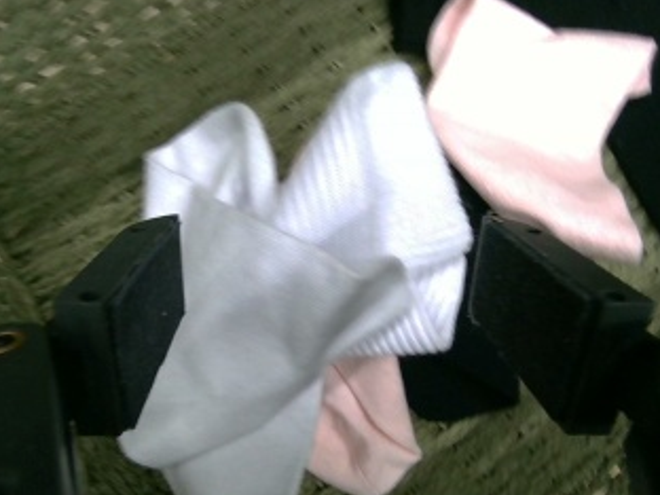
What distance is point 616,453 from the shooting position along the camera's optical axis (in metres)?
0.207

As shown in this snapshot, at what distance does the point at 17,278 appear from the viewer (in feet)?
0.556

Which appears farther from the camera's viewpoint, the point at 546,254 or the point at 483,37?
the point at 483,37

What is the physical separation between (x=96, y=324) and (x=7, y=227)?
0.150 meters

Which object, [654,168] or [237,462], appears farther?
[654,168]

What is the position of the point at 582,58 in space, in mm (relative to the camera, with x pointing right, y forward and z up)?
(105, 198, 79)

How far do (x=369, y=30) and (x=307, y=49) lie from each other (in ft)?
0.096

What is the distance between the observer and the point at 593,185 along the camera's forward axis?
0.184 m

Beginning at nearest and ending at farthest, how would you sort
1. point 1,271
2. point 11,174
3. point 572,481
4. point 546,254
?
point 546,254 → point 1,271 → point 11,174 → point 572,481

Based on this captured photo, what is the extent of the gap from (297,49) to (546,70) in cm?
10.6

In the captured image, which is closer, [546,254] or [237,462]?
[546,254]

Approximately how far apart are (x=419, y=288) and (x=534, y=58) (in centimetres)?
11.5

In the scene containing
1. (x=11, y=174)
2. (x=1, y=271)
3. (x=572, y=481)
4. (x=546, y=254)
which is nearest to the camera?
(x=546, y=254)

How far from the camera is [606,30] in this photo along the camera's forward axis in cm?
21.2

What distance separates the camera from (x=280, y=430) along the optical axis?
16.2 centimetres

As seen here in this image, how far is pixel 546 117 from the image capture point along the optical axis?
0.649 feet

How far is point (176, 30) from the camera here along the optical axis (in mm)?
188

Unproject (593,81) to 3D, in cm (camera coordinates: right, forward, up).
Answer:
(11.0, 19.9, 7.0)

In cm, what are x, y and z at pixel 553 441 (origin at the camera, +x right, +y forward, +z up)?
(9.6, 20.4, -8.4)

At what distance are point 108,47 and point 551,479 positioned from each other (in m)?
0.254

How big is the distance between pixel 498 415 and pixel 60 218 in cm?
20.1

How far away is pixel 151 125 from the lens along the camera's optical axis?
19.0 centimetres

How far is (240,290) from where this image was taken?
6.27 inches
